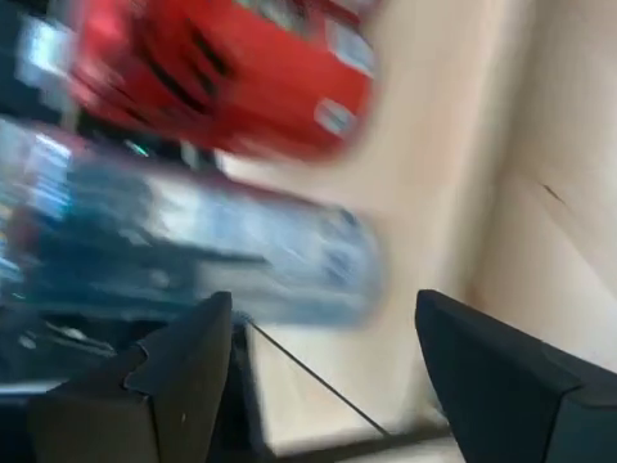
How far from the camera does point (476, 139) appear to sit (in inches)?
6.11

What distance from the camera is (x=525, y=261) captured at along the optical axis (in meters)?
0.17

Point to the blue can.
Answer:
(166, 251)

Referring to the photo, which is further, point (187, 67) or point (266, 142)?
point (266, 142)

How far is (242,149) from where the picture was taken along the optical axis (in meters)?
0.20

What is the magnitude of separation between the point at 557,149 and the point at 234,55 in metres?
0.13

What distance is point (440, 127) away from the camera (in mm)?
169

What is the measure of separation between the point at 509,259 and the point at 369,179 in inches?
2.69

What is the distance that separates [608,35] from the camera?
15.8 centimetres

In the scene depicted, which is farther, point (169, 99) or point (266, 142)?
point (266, 142)

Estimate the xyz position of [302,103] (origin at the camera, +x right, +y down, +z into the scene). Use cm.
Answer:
(-0.3, -5.6, 18.3)

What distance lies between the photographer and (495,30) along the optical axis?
0.16 meters

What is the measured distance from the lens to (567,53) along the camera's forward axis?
0.555ft

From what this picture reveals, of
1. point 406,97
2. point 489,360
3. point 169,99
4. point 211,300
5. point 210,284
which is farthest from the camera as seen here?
point 406,97

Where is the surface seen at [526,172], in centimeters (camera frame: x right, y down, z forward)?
(8.9, -2.4, 17.4)

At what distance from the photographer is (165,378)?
0.205 feet

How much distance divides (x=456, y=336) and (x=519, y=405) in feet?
0.07

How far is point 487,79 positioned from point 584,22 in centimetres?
5.0
